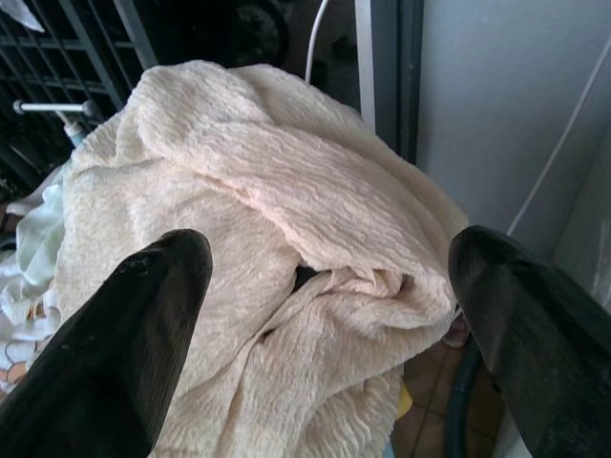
Please report how much more distance separates the camera from the spot at x=166, y=117 than from the cream towel at x=257, y=210. Report lengths in cm. A rough figure will do. Reply in plain English.
Answer: Looks like 3 centimetres.
For this image, is the camera closer to the spot at x=326, y=405 or not, when compared with the spot at x=181, y=262? Write 1 for yes and 0 for no.
Answer: 0
From this vantage point, how far off is the spot at x=341, y=254? Report lengths in cm. A rough figure will do. Reply in plain English.
Answer: Close to 19 centimetres.
